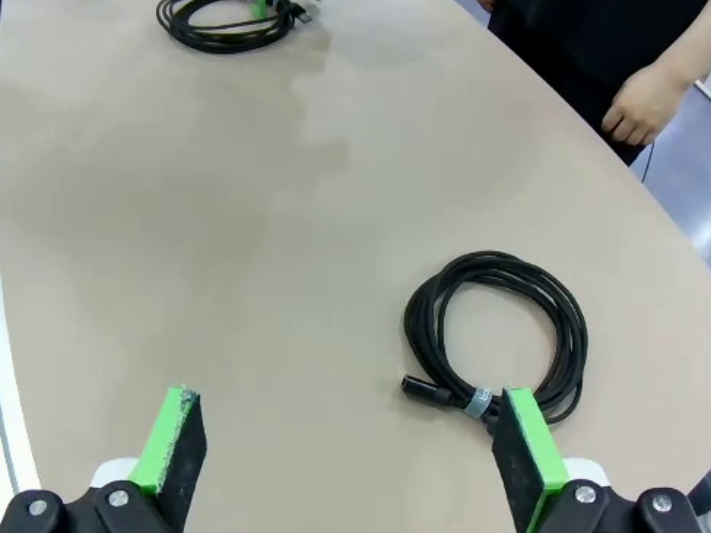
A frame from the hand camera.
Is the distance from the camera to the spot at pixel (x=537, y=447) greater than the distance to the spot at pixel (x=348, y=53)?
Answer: no
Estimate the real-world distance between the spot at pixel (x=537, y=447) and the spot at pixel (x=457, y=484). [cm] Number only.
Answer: 22.6
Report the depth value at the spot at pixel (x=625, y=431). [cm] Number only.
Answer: 34.6
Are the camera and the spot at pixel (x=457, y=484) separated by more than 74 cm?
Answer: no
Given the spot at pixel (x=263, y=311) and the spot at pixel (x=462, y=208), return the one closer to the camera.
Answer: spot at pixel (x=263, y=311)
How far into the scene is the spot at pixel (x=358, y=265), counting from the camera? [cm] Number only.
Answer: 39.4
